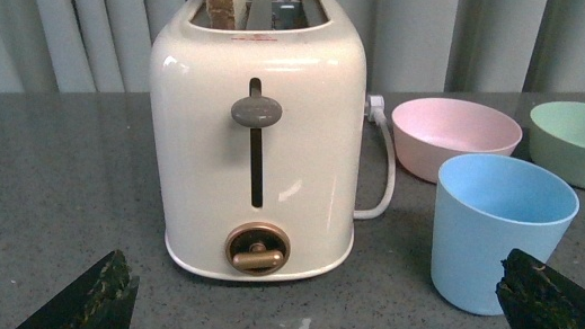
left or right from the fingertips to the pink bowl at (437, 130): right
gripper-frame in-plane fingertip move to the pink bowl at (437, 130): right: 0.173 metres, down: 0.144 metres
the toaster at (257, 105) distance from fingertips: 0.121 metres
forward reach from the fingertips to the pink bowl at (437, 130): 0.355 metres
